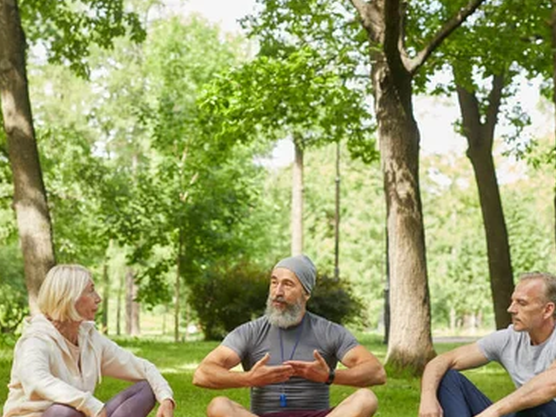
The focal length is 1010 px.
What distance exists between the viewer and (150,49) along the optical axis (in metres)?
40.2

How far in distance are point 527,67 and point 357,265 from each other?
137 feet

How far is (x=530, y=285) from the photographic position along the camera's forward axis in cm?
657

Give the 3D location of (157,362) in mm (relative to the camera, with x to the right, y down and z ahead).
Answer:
(-2148, 2759, 17886)

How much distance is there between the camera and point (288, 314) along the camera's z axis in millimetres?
7061

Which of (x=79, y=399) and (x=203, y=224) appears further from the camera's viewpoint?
(x=203, y=224)

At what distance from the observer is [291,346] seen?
708cm

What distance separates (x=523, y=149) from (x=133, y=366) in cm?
1852

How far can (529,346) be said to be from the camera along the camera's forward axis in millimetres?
6786

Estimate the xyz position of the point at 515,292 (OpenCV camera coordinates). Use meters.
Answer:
(1.55, 0.55, 6.58)

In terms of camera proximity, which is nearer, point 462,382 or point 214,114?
point 462,382

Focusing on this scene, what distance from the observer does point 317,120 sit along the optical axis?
19.8 metres

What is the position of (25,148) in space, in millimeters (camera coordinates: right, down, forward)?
(-3523, -838, 14028)

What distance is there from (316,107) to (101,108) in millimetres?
27357

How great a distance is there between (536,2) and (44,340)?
37.1ft

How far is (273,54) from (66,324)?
14.8m

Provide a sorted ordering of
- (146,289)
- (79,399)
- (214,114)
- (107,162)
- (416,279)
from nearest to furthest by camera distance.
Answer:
(79,399)
(416,279)
(214,114)
(146,289)
(107,162)

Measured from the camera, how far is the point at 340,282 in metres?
28.2

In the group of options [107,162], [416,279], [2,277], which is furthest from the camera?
[107,162]

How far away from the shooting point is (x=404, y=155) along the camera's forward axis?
49.4ft

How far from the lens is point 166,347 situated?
917 inches

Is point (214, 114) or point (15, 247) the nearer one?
point (214, 114)

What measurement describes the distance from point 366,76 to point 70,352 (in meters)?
13.4
